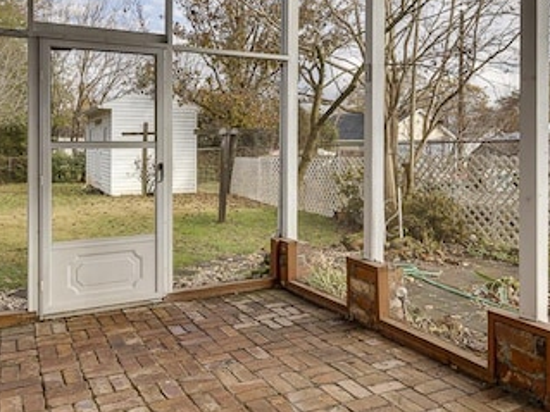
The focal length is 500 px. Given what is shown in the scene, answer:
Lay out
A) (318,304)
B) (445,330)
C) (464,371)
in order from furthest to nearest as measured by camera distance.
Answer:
(318,304) → (445,330) → (464,371)

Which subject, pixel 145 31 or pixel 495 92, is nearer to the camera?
pixel 145 31

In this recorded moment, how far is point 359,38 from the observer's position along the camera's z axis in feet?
17.8

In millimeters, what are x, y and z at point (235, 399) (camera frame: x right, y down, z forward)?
(-196, 927, 2554)

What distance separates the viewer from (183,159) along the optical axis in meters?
4.22

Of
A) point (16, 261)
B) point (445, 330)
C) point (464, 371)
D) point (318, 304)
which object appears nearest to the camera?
point (464, 371)

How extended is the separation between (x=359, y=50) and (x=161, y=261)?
322 cm

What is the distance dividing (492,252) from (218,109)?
3091mm

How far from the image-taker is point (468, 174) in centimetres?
539

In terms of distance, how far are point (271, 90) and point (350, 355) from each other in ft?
9.23

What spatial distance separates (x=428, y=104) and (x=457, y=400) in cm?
373

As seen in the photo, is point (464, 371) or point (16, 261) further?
point (16, 261)

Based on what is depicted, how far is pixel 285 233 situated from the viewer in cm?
451

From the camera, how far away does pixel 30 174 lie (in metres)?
3.46

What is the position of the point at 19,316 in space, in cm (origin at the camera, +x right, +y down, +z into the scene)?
(-177, 75, 354)

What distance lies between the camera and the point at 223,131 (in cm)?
487

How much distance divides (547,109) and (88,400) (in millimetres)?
2639

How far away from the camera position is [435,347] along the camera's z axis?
300cm

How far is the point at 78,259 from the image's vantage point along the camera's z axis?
146 inches

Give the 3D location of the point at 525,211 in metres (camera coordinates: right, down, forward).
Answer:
(1.23, 0.01, 2.51)

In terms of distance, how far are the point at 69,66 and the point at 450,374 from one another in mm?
3178

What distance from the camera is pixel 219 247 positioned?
4928 millimetres

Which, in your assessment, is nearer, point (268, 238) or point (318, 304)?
point (318, 304)
